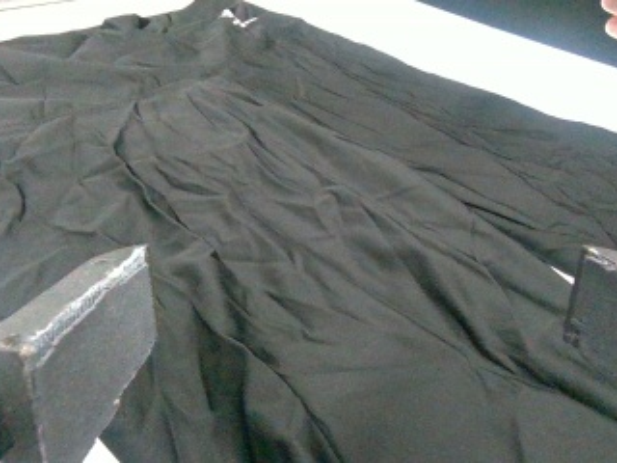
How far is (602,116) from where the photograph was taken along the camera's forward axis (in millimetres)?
359

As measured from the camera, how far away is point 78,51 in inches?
12.37

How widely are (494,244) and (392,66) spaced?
0.222 metres

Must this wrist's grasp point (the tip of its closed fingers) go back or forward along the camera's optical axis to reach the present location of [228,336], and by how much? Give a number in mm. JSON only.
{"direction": "forward", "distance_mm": 44}

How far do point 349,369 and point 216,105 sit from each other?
0.195 meters

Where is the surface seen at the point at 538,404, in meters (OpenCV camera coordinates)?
(0.088, 0.066, 0.155)

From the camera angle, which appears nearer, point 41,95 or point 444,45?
point 41,95

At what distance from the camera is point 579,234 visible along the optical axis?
0.758ft

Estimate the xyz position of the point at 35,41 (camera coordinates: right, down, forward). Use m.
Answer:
(-0.201, -0.140, 0.315)

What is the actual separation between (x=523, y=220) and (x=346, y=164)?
0.107m

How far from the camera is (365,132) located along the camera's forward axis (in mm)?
282

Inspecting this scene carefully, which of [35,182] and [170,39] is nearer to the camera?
[35,182]

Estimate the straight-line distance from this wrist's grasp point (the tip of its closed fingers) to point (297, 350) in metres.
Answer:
0.065

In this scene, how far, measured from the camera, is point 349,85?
0.328 m

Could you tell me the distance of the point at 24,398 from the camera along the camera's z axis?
0.053 meters

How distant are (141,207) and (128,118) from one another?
0.257ft

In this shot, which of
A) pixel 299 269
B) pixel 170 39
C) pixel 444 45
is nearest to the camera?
pixel 299 269

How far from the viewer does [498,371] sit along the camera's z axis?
0.537 feet

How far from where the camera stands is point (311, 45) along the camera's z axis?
374 millimetres

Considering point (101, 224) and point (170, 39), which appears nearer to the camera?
point (101, 224)

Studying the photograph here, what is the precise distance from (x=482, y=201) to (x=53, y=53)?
0.312 meters

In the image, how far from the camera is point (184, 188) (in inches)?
8.58

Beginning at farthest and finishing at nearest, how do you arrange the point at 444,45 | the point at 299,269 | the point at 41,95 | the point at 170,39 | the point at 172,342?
the point at 444,45
the point at 170,39
the point at 41,95
the point at 299,269
the point at 172,342

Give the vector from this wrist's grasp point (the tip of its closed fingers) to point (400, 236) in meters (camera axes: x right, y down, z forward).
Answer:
(0.032, -0.005, 0.096)

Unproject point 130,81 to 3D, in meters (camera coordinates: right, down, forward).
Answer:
(-0.119, -0.100, 0.284)

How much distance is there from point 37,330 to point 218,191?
16.8 cm

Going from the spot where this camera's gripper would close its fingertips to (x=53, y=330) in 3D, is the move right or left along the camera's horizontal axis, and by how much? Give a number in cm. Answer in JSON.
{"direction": "left", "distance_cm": 4.8}
